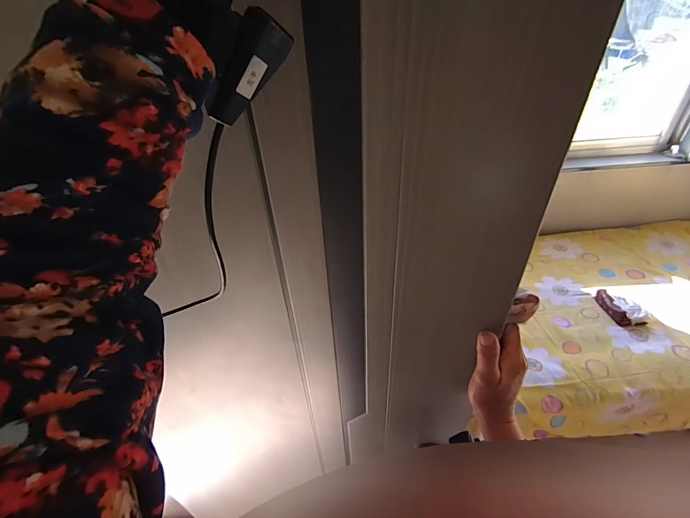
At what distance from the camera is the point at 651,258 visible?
5.129ft

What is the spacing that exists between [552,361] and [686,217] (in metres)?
1.336

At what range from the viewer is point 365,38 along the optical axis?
233 mm

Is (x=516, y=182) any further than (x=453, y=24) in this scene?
Yes

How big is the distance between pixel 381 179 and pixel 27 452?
0.269 m

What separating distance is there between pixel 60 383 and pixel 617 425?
1639 mm

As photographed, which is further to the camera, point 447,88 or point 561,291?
point 561,291

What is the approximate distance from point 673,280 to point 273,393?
1.852 metres

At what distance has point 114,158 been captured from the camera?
0.154m

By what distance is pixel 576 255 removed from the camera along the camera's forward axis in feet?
5.379

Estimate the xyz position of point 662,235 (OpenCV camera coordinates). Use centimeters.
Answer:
(163.0, -12.3, 170.3)

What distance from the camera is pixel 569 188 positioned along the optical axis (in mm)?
1818

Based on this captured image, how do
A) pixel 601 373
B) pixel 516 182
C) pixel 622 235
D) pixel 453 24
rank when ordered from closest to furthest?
pixel 453 24
pixel 516 182
pixel 601 373
pixel 622 235

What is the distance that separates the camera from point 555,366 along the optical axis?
115.5 cm

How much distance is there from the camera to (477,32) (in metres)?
0.222

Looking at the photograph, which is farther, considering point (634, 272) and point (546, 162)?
point (634, 272)

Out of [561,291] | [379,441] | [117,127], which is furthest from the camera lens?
[561,291]

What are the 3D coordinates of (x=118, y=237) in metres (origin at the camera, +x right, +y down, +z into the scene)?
(-0.113, -0.011, 0.165)

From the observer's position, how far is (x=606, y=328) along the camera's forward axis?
49.94 inches

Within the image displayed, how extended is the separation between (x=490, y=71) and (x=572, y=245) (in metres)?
1.806

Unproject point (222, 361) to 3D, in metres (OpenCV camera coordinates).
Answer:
(-0.196, 0.165, 0.531)

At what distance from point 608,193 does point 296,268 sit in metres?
2.063

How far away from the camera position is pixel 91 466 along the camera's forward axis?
0.467ft
